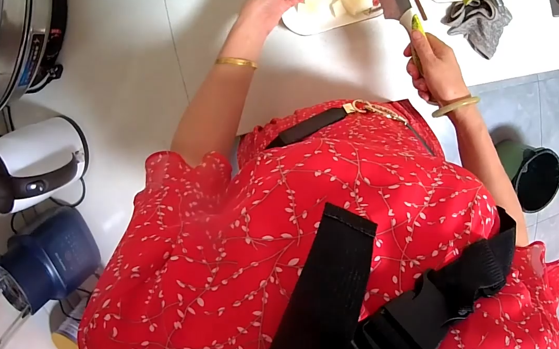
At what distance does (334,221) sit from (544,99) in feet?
5.31

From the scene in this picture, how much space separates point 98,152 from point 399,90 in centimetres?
63.9

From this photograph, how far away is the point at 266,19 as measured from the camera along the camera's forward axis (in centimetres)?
38.7

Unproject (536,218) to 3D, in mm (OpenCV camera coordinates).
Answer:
(1452, 297, 1387)

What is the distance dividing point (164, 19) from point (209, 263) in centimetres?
51.2

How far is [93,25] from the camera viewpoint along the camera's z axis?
0.55 metres

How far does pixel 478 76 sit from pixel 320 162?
0.49 metres

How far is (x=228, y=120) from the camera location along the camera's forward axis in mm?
374

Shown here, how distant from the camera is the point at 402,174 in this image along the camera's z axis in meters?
0.21

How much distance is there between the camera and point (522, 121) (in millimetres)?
1188

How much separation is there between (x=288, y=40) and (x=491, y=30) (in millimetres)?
378

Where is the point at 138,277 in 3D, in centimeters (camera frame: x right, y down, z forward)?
(-8.6, 6.5, 17.7)

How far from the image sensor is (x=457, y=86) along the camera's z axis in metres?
0.33

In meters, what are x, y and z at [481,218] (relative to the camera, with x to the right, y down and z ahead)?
(0.140, 0.034, 0.191)

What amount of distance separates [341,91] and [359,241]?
422mm

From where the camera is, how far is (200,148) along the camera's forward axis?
359 mm

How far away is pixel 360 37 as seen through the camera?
50.3cm

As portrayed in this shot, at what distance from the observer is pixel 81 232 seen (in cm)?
66.0
